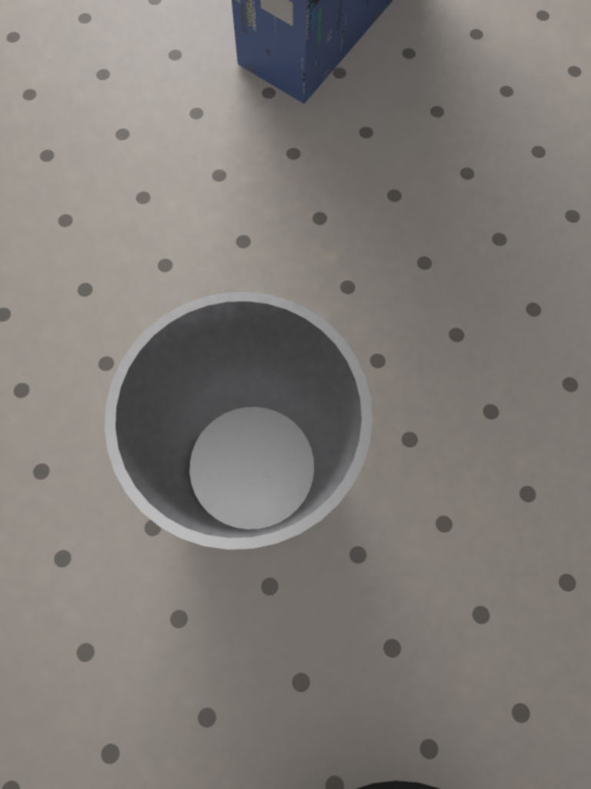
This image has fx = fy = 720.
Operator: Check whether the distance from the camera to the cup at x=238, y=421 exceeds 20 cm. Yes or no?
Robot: Yes
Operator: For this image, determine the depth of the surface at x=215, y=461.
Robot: 27.2 cm
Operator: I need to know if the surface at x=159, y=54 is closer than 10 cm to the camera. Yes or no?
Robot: No
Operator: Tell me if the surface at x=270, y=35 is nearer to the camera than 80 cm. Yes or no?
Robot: Yes
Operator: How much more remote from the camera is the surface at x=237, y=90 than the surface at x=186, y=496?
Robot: 7.7 cm
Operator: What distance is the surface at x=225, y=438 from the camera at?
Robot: 27.5 cm
